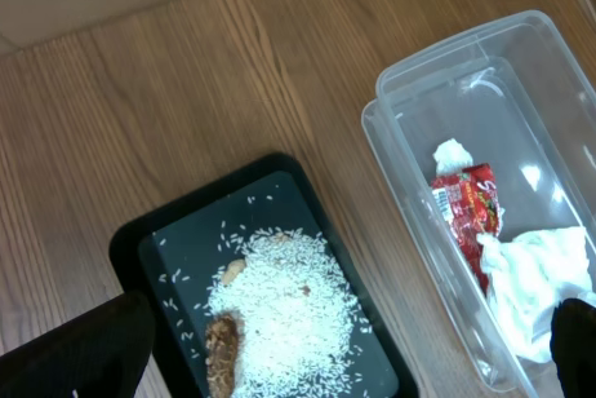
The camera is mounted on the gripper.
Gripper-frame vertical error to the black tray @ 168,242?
17.0cm down

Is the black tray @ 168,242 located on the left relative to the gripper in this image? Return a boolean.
true

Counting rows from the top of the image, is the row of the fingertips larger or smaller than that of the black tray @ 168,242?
larger

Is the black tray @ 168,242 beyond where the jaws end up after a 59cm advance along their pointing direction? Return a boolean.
false

